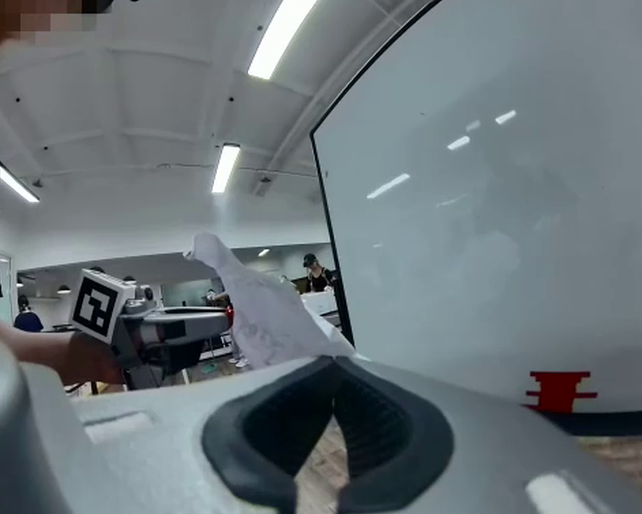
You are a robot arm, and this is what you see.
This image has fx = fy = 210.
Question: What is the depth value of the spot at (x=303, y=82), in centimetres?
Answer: 228.0 centimetres

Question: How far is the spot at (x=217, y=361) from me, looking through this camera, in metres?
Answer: 3.370 metres

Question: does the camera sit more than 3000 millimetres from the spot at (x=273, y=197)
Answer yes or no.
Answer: yes

